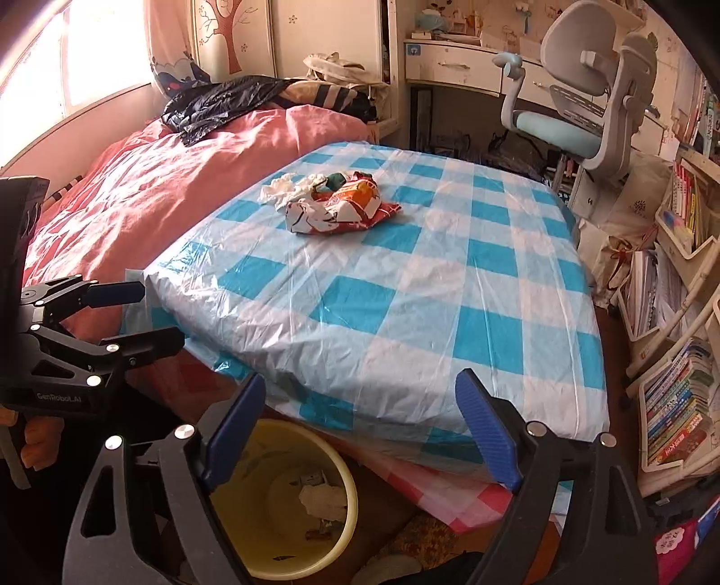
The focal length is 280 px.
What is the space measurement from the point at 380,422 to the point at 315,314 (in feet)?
0.31

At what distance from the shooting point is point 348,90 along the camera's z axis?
67.5 cm

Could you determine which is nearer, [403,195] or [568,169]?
[403,195]

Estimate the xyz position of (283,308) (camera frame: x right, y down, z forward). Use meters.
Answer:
(-0.062, 0.004, 0.218)

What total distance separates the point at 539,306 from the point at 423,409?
14.4cm

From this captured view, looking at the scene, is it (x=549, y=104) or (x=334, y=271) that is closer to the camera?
(x=334, y=271)

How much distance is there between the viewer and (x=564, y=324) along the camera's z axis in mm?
193

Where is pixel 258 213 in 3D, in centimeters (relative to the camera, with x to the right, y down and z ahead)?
(-13.6, -12.0, 34.2)

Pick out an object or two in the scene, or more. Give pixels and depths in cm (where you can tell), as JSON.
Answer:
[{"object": "pink quilt", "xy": [158, 194], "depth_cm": 33.9}, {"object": "grey-blue chair", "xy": [581, 104]}, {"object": "yellow bin", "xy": [348, 482], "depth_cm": 26.8}, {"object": "black bag", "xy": [225, 104], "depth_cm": 65.7}, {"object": "blue-checked tablecloth", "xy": [405, 293], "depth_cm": 22.9}]

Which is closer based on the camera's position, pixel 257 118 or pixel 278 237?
pixel 278 237

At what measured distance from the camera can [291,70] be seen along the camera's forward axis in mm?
982

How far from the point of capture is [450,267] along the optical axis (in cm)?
25.2

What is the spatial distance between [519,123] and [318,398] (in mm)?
861

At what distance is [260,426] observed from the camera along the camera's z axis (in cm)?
31.9

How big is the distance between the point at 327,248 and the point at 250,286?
88 millimetres

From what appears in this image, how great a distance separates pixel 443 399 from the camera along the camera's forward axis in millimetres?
160

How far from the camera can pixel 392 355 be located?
0.18 meters

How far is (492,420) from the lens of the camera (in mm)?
78
